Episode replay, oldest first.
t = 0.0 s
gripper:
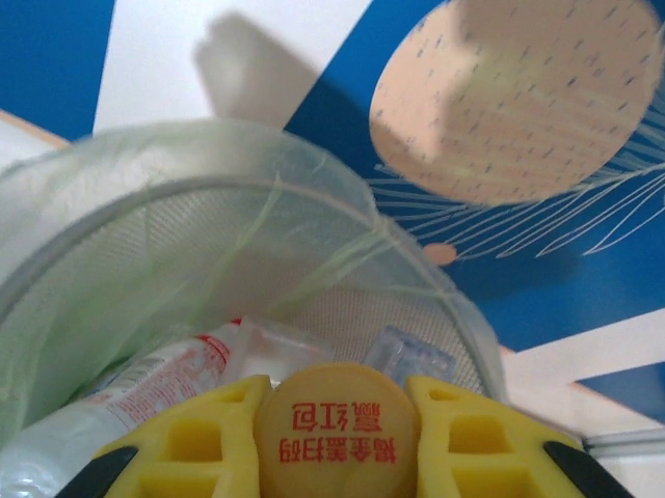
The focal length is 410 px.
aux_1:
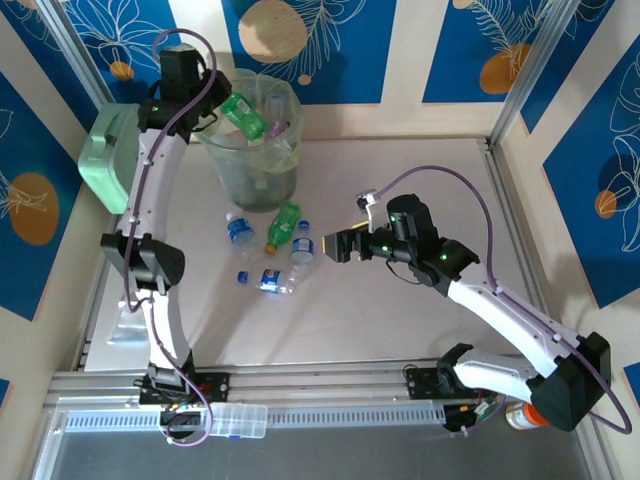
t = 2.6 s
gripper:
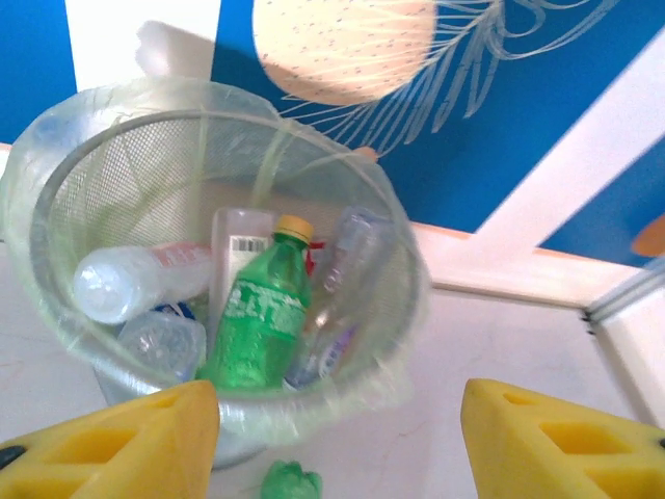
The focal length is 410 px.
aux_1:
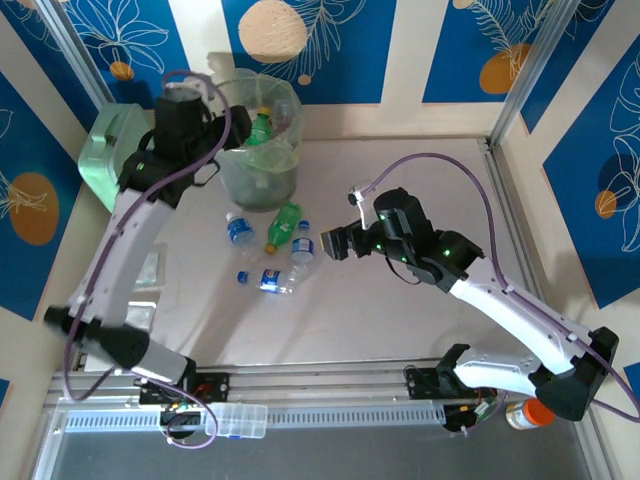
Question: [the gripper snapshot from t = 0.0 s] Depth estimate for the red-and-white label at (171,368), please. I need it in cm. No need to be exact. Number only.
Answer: 23

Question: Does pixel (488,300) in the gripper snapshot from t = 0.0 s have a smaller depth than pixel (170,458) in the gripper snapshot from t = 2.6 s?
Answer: no

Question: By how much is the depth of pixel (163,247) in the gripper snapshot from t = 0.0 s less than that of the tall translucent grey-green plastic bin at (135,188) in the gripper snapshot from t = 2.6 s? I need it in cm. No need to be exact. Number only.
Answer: 12

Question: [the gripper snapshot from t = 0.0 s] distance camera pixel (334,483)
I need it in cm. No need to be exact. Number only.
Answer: 7

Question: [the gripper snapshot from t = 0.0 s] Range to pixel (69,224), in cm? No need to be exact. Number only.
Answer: 16

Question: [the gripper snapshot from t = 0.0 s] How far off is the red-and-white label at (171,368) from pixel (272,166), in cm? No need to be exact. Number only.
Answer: 13

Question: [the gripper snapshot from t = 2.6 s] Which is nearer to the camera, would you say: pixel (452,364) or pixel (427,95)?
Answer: pixel (427,95)

